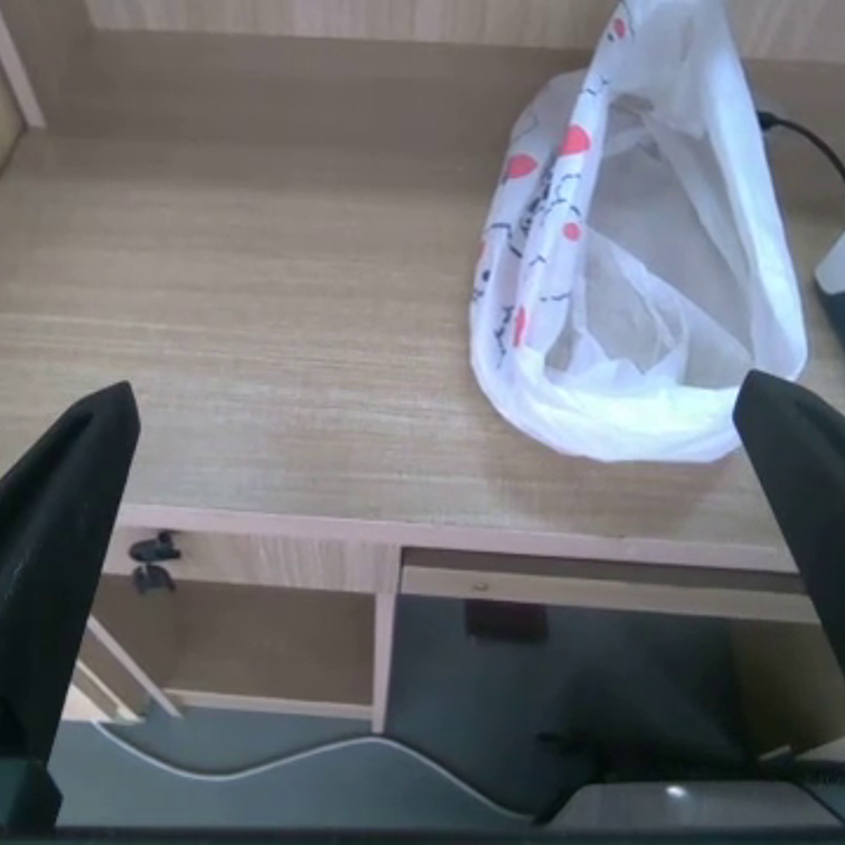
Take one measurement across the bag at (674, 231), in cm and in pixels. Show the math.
Physical span ≈ 16.9 cm
Edge pixels: (484, 231), (782, 231)
Span in pixels = 782 − 484 = 298 px
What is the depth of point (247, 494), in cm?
43.7
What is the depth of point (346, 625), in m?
1.00
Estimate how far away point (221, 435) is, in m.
0.46
